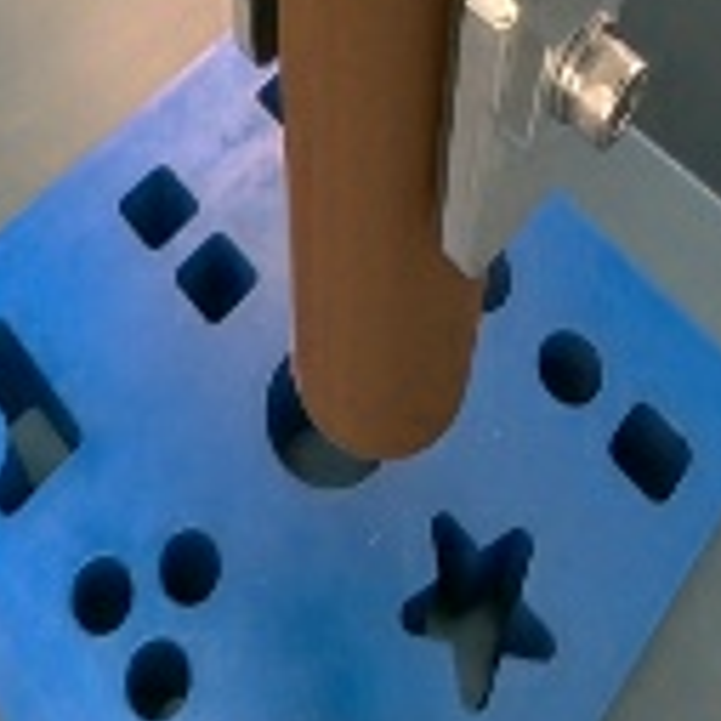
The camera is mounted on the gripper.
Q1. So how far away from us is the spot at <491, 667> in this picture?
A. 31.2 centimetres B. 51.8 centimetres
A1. A

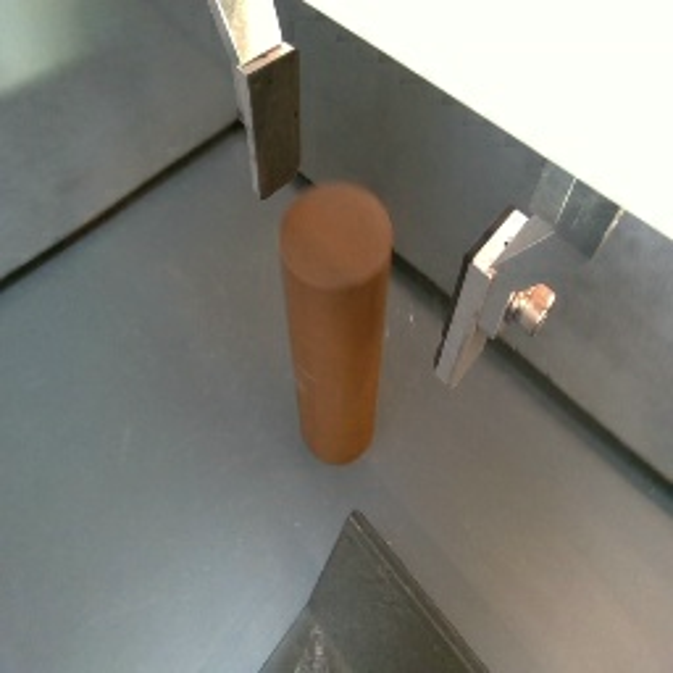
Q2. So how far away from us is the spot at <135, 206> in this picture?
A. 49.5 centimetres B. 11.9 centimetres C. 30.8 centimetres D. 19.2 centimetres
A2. C

